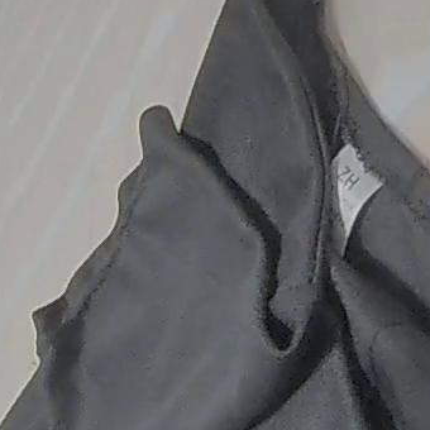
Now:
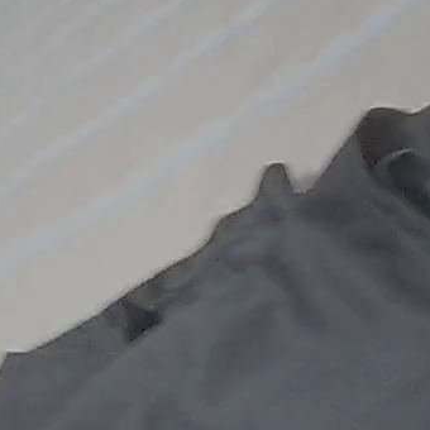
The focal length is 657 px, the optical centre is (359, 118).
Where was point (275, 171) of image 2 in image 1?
[152, 116]
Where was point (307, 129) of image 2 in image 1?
[183, 63]
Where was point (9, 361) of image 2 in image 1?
[17, 400]
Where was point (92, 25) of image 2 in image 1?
[21, 66]
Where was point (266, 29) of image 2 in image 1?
out of view
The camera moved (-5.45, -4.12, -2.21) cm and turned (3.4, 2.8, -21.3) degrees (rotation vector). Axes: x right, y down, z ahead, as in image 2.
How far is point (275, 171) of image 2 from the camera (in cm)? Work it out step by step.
Match in image 1: (152, 116)
Lens distortion: too large to triangulate
Depth: about 27.2 cm
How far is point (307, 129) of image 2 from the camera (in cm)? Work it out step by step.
Match in image 1: (183, 63)
Lens distortion: small
With the camera's turn undone = (183, 63) rotated by (-3.4, -2.8, 21.3) degrees = (175, 34)
Disparity in x = 175 - 307 = -132 px
Pixels from centre = 175 - 359 = -184 px
Depth = (focal length * move right - pixels from centre * move ahead) / disparity = (657 * (-5.45) - (-184) * (-2.21)) / (-132) = (-3580.65 - 406.64) / (-132) = -3987.29 / (-132) = 30.2 cm
